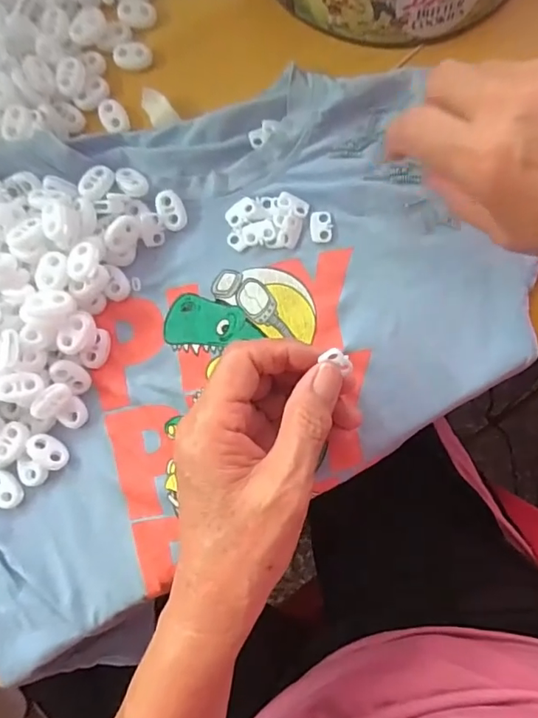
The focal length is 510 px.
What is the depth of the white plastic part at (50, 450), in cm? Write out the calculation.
Opposite edges: (28, 439), (65, 464)
Real span: about 2.5 cm
Span in pixels = sqrt((65 - 28)^2 + (464 - 439)^2) = 45 px
Depth = focal length * real span / span in pixels = 510 * 2.5 / 45 = 28.3 cm
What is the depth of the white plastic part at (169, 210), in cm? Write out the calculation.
Opposite edges: (163, 190), (179, 230)
Real span: about 2.5 cm
Span in pixels = sqrt((179 - 163)^2 + (230 - 190)^2) = 43 px
Depth = focal length * real span / span in pixels = 510 * 2.5 / 43 = 29.7 cm
